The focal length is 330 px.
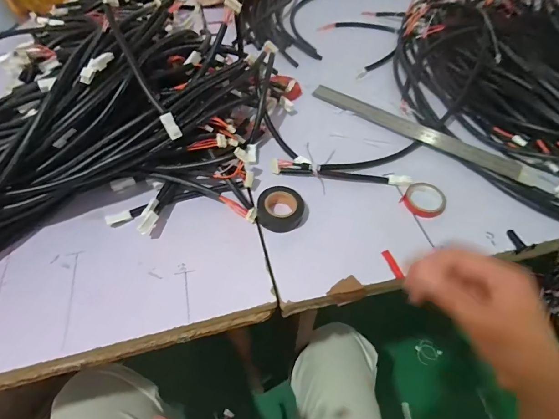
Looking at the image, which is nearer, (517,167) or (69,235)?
(69,235)

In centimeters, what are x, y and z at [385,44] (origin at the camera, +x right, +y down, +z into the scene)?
(18.7, -28.9, 58.7)

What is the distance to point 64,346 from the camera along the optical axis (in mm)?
326

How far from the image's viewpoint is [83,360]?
0.319 m

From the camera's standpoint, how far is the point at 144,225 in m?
0.367

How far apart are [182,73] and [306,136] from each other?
0.182 metres

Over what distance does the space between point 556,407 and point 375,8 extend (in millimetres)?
744

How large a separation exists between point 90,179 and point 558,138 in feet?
1.903

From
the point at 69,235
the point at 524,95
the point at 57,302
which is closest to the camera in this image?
the point at 57,302

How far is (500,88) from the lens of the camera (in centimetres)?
48.0

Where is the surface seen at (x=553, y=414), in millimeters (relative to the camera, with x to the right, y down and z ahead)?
(200, 150, 244)

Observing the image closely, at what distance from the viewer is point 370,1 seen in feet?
2.376

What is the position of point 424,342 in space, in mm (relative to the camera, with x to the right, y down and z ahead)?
(442, 406, 1019)

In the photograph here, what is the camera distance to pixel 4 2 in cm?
64.2

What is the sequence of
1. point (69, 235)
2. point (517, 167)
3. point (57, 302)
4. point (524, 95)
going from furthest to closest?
point (524, 95) → point (517, 167) → point (69, 235) → point (57, 302)

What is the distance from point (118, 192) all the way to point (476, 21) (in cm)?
59.5

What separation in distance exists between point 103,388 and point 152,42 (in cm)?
53.9

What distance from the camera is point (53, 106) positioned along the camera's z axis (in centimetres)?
35.5

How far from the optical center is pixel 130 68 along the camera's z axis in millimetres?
371

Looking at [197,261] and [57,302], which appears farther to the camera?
[197,261]

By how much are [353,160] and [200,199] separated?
210mm

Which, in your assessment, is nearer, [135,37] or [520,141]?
[135,37]

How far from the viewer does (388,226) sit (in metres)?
0.398
